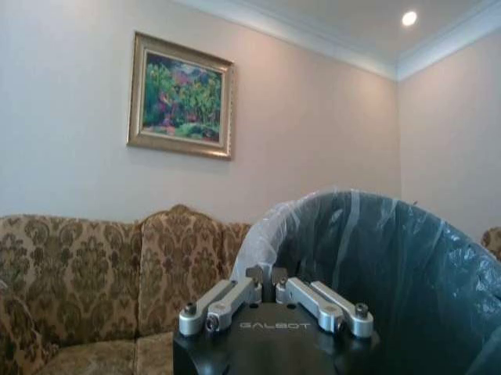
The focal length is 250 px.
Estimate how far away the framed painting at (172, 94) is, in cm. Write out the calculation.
True size ~ 77.6 cm
Edge pixels: (131, 92), (232, 99)
Size in the image = sqrt((232 - 131)**2 + (99 - 92)**2) = 101 px
Depth = focal length * true size / size in the image = 250 * 77.6 / 101 = 192.1 cm
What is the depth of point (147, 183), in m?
1.862
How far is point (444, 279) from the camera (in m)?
0.259
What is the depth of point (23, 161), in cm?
156.4
